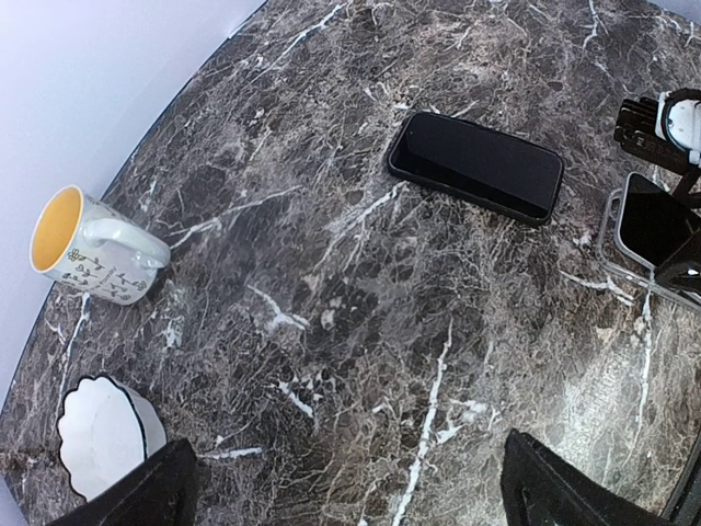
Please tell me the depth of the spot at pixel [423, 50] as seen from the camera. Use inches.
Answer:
Roughly 14.9 inches.
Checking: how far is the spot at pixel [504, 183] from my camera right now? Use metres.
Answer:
I'd say 0.289 metres.
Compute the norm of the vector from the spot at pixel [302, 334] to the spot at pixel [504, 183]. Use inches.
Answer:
The distance is about 8.2 inches.
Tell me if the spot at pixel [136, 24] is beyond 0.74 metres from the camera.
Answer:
no
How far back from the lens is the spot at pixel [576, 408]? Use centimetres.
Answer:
22.6 centimetres.
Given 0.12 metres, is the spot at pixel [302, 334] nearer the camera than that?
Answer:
no
